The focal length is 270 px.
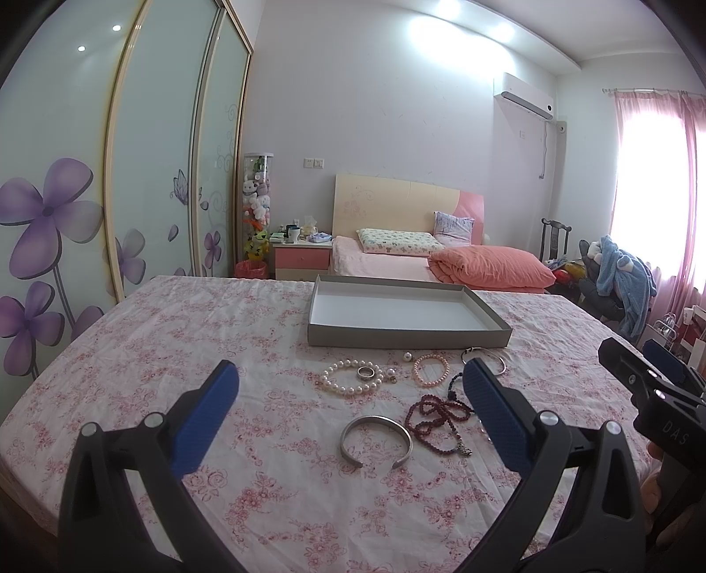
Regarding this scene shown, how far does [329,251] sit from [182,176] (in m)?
1.252

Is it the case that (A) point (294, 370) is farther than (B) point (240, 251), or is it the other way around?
(B) point (240, 251)

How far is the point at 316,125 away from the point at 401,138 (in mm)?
782

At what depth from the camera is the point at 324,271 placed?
2.192 meters

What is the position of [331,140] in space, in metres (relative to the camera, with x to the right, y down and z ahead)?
(-0.183, -1.295, 2.142)

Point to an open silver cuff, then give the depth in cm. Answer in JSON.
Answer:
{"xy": [376, 441], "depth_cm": 23.1}

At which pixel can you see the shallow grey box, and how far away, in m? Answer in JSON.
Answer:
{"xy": [408, 337], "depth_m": 0.375}

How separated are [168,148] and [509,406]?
154.3 centimetres

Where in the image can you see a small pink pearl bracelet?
(430,370)

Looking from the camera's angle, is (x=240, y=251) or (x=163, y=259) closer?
(x=163, y=259)

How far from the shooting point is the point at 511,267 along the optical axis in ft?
4.413

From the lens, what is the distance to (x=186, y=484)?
5.89 inches

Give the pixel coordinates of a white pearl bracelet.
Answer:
[351, 379]

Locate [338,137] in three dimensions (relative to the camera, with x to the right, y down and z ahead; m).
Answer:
(-0.117, -1.327, 2.142)

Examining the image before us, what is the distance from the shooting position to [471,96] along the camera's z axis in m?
2.071

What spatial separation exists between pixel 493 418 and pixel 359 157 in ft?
8.102

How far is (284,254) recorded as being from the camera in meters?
2.107

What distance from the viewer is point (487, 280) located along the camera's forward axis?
132.8cm

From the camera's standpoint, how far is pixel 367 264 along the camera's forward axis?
1760 mm

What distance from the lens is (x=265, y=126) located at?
2009 millimetres
